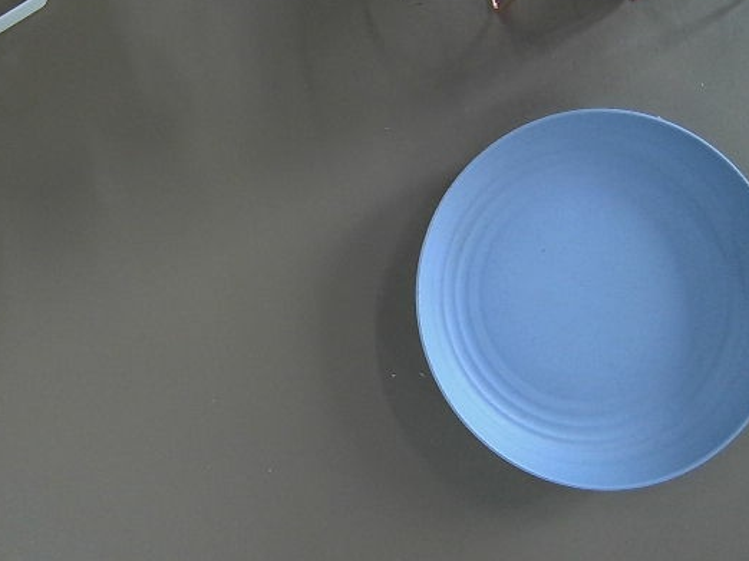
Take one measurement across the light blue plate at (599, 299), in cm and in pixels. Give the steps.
Actual size ≈ 22.8 cm
Edges: (589, 109), (589, 488)
Apparent size = 488 - 109 = 379 px
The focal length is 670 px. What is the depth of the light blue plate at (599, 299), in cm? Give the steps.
Distance = focal length · actual size / apparent size = 670 · 22.8 / 379 = 40.3 cm
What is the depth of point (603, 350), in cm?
42.0
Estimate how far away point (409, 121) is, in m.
0.423
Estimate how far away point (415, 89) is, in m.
0.424
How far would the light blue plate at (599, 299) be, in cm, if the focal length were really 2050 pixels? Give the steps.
Distance = focal length · actual size / apparent size = 2050 · 22.8 / 379 = 123.3 cm
